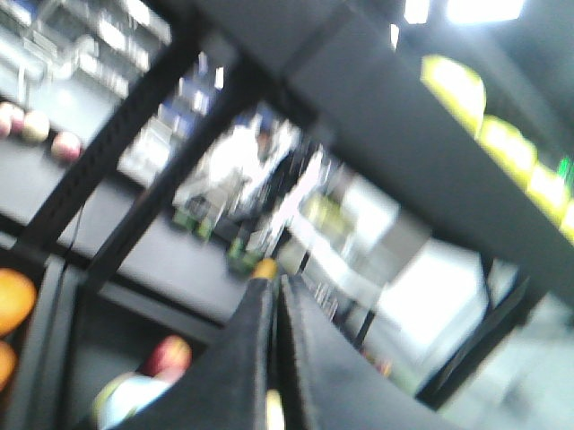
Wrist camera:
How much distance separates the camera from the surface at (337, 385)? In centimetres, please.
about 6.5 centimetres
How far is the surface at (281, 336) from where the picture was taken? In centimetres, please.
about 9.2 centimetres
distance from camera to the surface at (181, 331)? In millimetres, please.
about 921 millimetres
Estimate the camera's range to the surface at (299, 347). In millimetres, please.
about 77 millimetres
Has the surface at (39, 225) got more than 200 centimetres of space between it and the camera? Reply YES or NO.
NO
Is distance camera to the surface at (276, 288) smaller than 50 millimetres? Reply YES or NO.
NO
